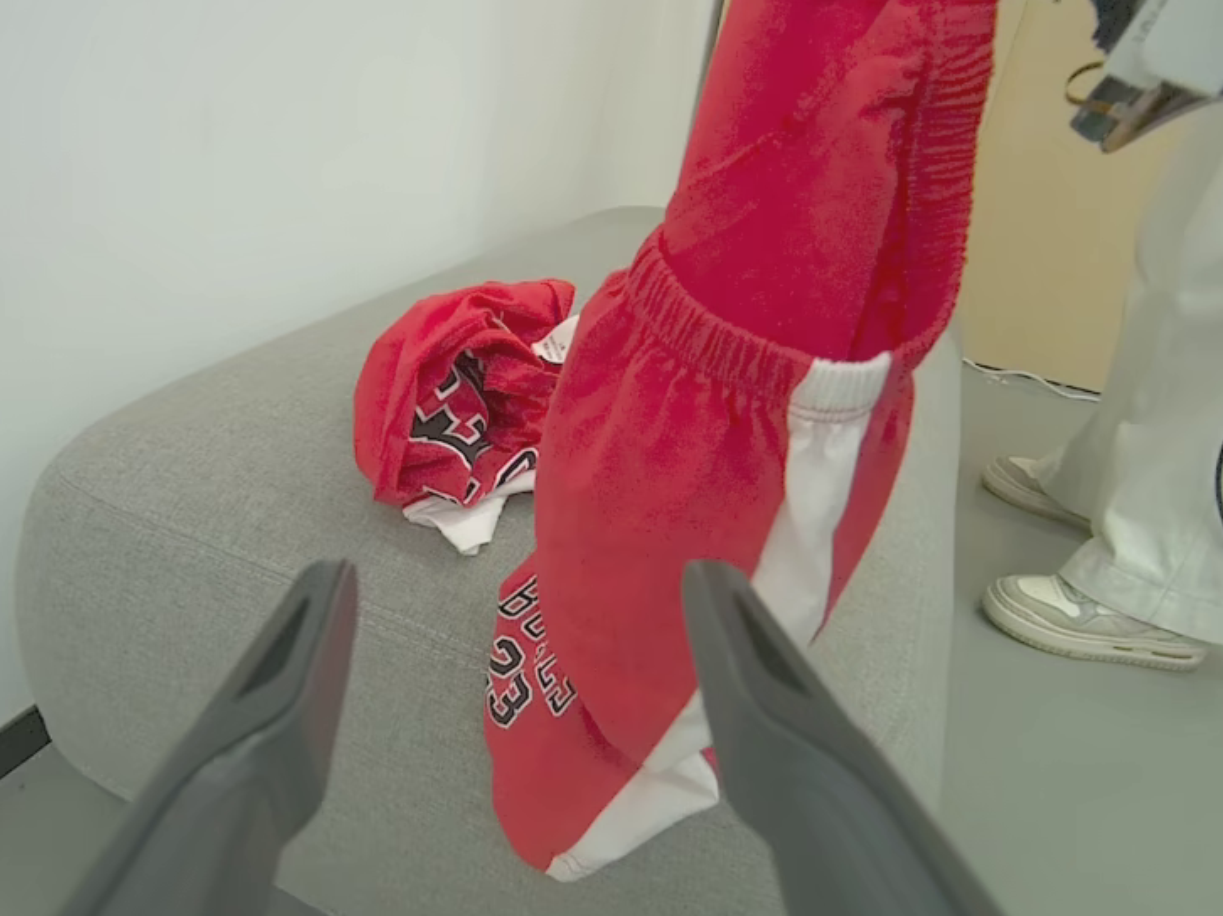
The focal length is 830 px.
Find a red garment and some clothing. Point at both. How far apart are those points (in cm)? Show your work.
Red garment: pixel (459, 379), depth ≈ 38.5 cm
Clothing: pixel (1124, 477), depth ≈ 79.9 cm
Gap in the image plane ≈ 62.3 cm
Depth gap = 79.9 - 38.5 = 41.4 cm
Straight-line distance = √(gap in the image plane² + depth gap²) = √(62.3² + 41.4²) = 74.8 cm
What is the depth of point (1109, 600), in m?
0.848
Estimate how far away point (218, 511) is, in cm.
43.4
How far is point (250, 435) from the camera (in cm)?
47.6
